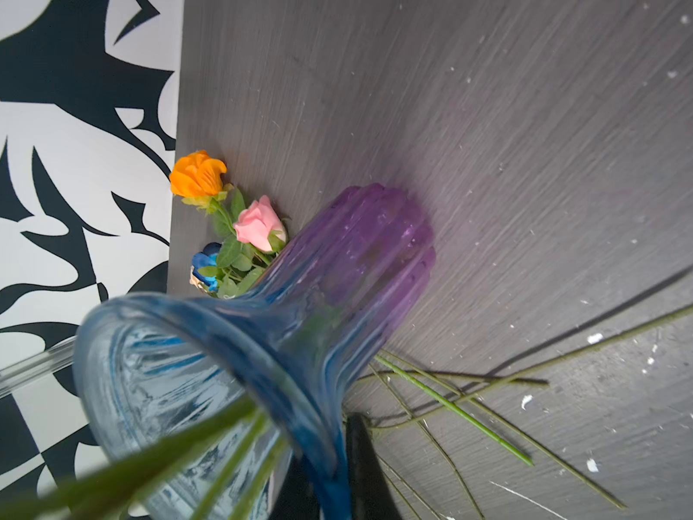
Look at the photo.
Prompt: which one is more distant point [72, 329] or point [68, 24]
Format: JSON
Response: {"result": "point [72, 329]"}

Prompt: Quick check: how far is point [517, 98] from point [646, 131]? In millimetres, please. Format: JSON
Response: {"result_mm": 68}

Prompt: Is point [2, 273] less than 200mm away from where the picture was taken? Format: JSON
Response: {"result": false}

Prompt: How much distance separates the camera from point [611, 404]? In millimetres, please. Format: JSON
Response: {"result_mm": 215}

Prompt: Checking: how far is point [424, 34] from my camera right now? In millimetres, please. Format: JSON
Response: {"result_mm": 210}

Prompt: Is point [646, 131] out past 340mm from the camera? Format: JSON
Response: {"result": false}

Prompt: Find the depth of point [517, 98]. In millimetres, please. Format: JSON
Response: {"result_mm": 191}

